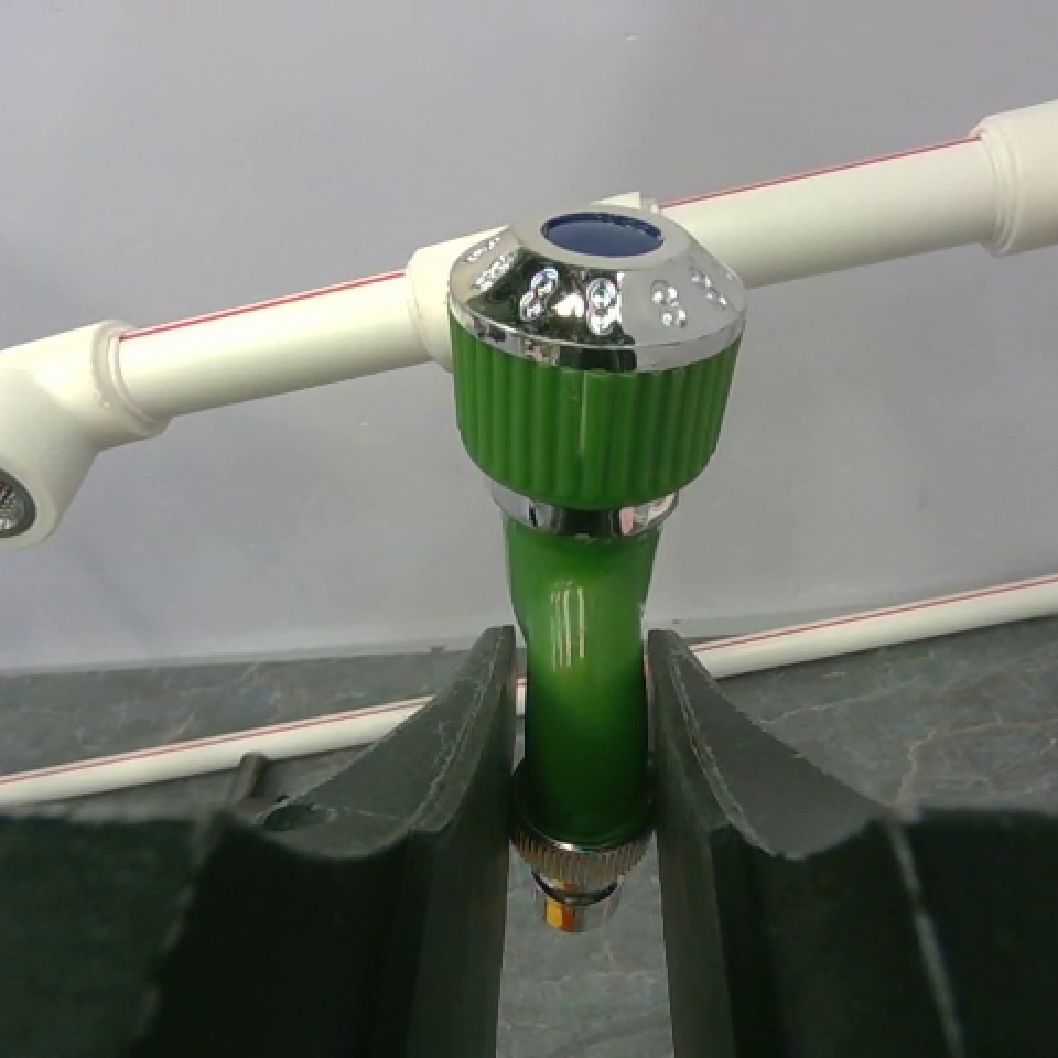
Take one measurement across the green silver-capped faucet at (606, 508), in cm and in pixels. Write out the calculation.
Real size ≈ 9.1 cm
Edges: (592, 209), (625, 871)
Size in the image = √((625 − 592)² + (871 − 209)²) = 663 px
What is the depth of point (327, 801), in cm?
7.9
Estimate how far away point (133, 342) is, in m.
0.228
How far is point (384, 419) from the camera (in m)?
0.596
